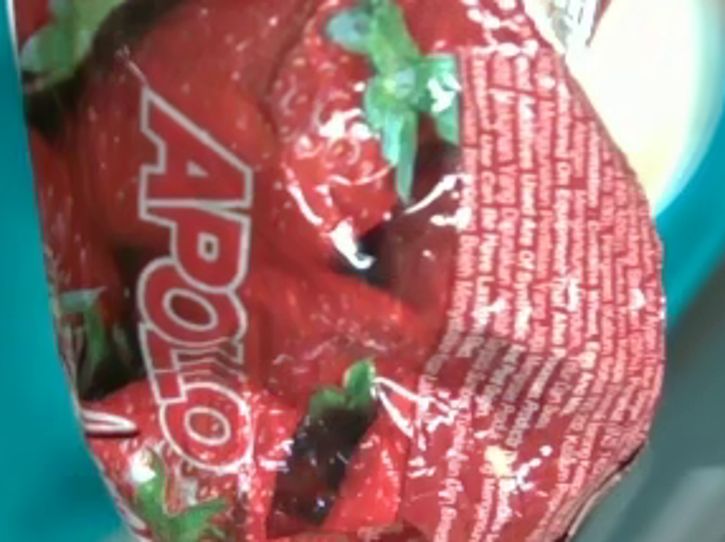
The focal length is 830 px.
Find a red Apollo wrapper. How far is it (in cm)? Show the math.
Position in the image: (353, 249)
Edge pixels: (67, 362), (656, 273)
Size in pixels = sqrt((656 - 67)**2 + (362 - 273)**2) = 596 px
Real size ~ 7.1 cm
Distance = focal length * real size / size in pixels = 830 * 7.1 / 596 = 9.9 cm
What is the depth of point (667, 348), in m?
0.30
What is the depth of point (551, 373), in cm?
9.4
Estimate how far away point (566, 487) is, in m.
0.10
